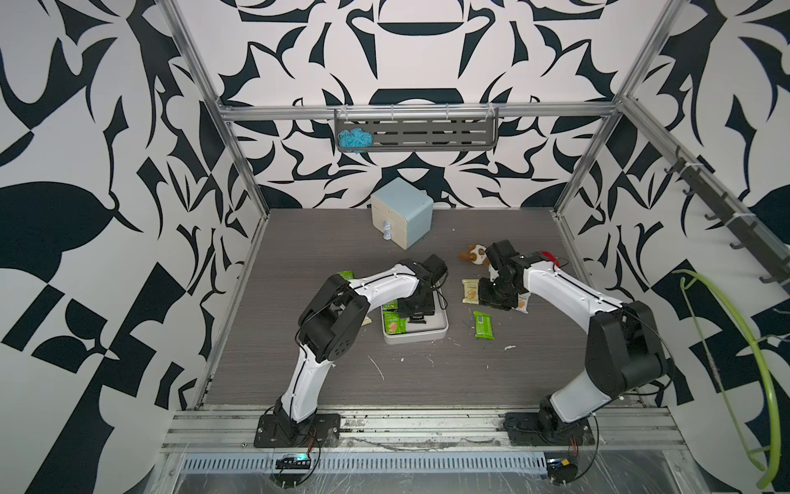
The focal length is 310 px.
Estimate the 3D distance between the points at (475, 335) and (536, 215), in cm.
58.9
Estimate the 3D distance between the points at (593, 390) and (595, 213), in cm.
72.2
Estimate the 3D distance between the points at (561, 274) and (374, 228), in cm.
70.4
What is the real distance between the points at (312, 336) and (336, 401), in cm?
36.4
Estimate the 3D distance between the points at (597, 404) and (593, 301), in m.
0.195
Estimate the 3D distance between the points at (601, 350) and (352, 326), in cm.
38.3
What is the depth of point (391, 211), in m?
1.016
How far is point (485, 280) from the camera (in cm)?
83.0
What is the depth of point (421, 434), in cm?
75.2
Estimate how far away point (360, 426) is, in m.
0.763
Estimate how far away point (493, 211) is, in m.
1.233
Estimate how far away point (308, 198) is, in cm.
122.2
